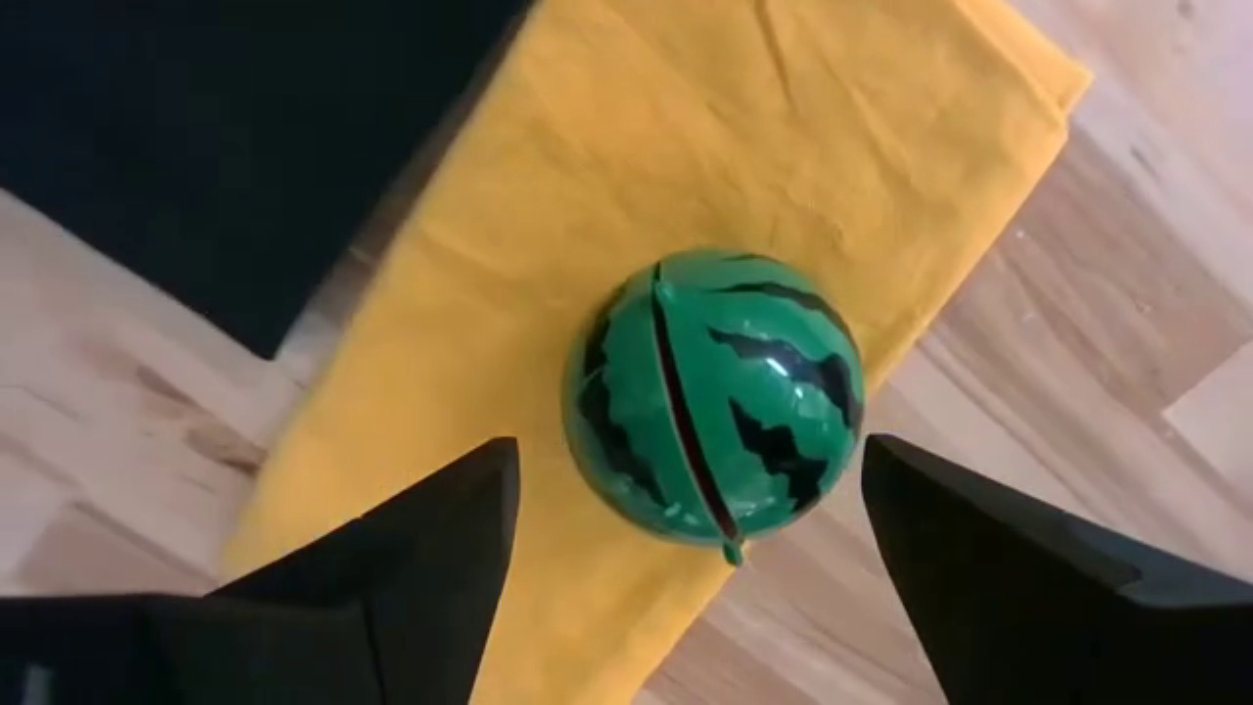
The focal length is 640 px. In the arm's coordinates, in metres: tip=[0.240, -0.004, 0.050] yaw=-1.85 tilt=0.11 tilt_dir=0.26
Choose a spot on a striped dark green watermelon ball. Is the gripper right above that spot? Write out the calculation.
Striped dark green watermelon ball: pixel (715, 394)
Where the gripper would land: (700, 455)
Gap right in the image ≈ 0.002 m
Gap up in the image ≈ 0.011 m
Image right, in the arm's axes = (cos(yaw), sin(yaw)) = (cos(-1.85), sin(-1.85)) = (-0.276, -0.961)
Image up, in the arm's axes = (-sin(yaw), cos(yaw)) = (0.961, -0.276)
Move = gap right × image right + gap up × image up = 0.002 × (-0.276, -0.961) + 0.011 × (0.961, -0.276) = (0.010, -0.005) m
Target = tip + move = (0.240, -0.004) + (0.010, -0.005) = (0.250, -0.009) m
Distance to move = √(0.010² + (-0.005)²) = 0.011 m
Lined up (within 0.02 m)? 0.011 < 0.02, so yes
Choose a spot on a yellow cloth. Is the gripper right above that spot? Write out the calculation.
Yellow cloth: pixel (829, 134)
Where the gripper would land: (700, 455)
Gap right in the image ≈ 0.030 m
Gap up in the image ≈ 0.058 m
Image right, in the arm's axes = (cos(yaw), sin(yaw)) = (cos(-1.85), sin(-1.85)) = (-0.276, -0.961)
Image up, in the arm's axes = (-sin(yaw), cos(yaw)) = (0.961, -0.276)
Move = gap right × image right + gap up × image up = 0.030 × (-0.276, -0.961) + 0.058 × (0.961, -0.276) = (0.047, -0.045) m
Target = tip + move = (0.240, -0.004) + (0.047, -0.045) = (0.287, -0.049) m
Distance to move = √(0.047² + (-0.045)²) = 0.065 m
Lined up (within 0.02 m)? 0.065 ≥ 0.02, so no
